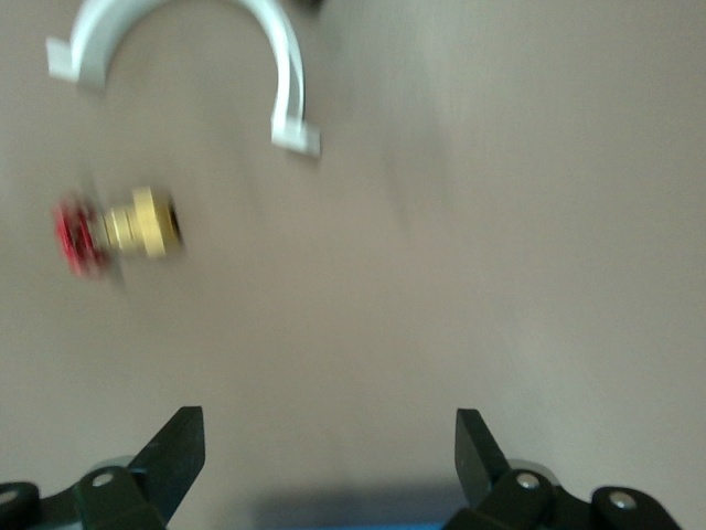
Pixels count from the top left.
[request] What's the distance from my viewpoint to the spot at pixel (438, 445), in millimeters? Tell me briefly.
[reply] Along the camera's viewing axis, the spot at pixel (438, 445) is 306 mm out.
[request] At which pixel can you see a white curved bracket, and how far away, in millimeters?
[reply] (289, 77), 266 mm
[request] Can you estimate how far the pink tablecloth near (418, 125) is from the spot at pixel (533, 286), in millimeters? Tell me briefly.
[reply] I don't see any pink tablecloth in this image.
